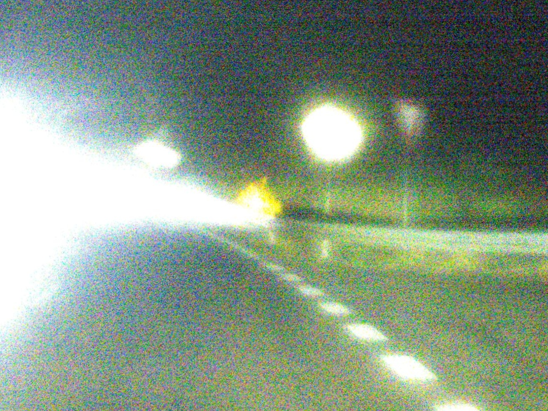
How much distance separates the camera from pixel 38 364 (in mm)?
13306

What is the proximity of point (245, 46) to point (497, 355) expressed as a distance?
2310 cm

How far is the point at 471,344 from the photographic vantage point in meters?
15.0

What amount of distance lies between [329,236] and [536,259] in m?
7.40

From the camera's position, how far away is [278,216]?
37248mm

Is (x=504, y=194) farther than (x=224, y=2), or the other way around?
(x=504, y=194)

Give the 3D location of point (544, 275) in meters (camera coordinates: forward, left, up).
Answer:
(25.08, -4.06, -1.04)

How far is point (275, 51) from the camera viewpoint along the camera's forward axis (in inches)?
1450

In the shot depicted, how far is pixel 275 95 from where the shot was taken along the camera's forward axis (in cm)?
3684

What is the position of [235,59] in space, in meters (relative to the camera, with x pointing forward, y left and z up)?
(36.64, 0.84, 3.20)

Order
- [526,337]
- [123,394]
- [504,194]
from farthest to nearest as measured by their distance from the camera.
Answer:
[504,194] → [526,337] → [123,394]

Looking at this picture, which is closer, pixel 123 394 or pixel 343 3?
pixel 123 394

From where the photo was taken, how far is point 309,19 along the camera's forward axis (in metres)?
36.6

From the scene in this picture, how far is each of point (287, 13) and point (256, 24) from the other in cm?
71

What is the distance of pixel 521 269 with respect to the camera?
83.1 ft

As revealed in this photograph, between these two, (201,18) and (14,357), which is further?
(201,18)

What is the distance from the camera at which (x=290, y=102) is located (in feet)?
121

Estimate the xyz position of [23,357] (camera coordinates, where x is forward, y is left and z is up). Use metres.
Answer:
(13.69, 2.07, -1.24)

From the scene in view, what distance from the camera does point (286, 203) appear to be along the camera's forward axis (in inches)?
1459

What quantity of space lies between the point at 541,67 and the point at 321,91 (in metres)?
4.97

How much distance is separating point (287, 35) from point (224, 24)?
1413 millimetres

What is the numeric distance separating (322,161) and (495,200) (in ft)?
15.6

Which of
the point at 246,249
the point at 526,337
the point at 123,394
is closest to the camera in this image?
the point at 123,394
